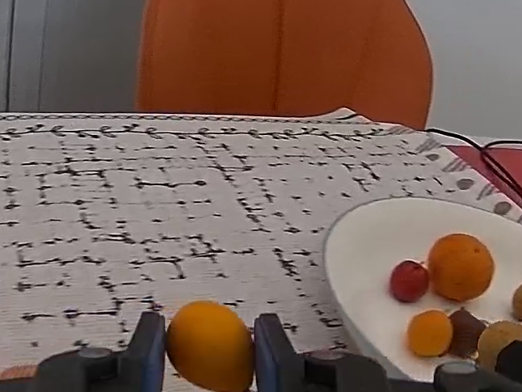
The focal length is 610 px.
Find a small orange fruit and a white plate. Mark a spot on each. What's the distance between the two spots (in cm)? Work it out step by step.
Small orange fruit: at (208, 339), depth ≈ 13.1 cm
White plate: at (378, 233), depth ≈ 34.7 cm
Difference across the image ≈ 9.8 cm
Depth difference = 34.7 - 13.1 = 21.6 cm
Straight-line distance = √(difference across the image² + depth difference²) = √(9.8² + 21.6²) = 23.7 cm
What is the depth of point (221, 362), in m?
0.130
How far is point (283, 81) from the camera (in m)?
0.842
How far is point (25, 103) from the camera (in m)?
1.646
